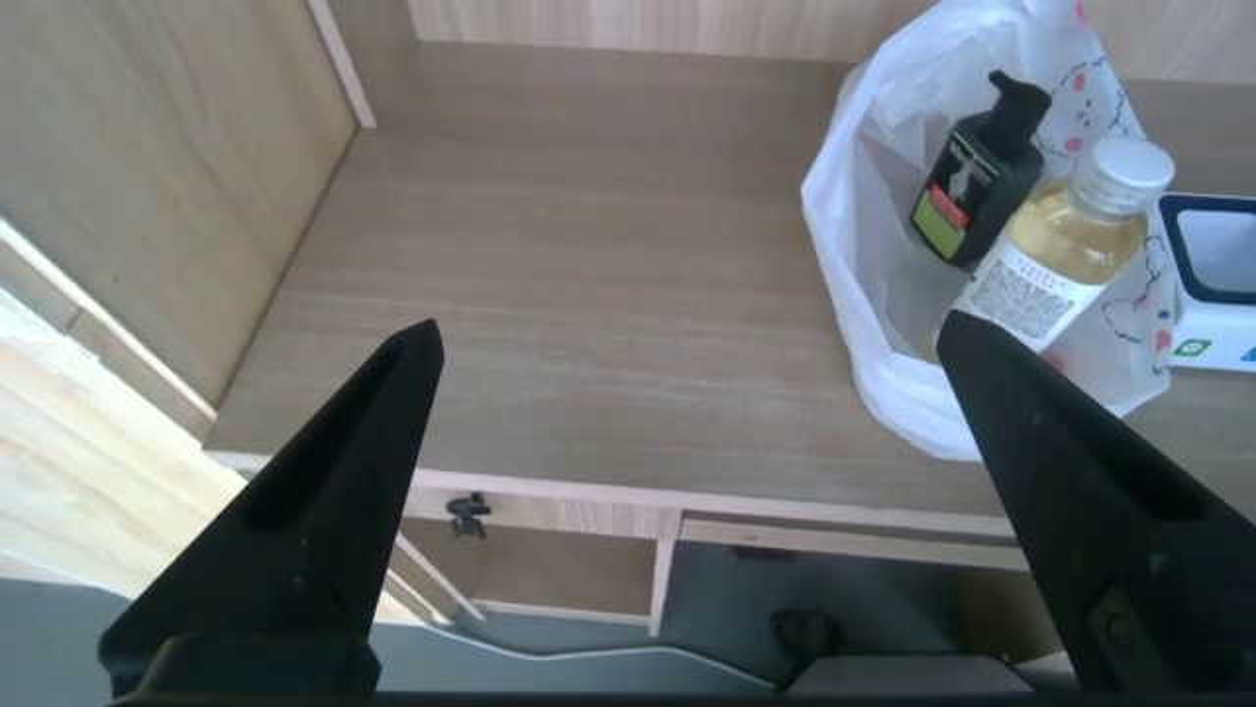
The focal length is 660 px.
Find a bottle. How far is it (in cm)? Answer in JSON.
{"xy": [988, 167], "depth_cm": 42.5}
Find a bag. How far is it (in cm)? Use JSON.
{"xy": [917, 87], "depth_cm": 53.4}
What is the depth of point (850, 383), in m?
0.44
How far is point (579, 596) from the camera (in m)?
0.92
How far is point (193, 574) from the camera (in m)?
0.07
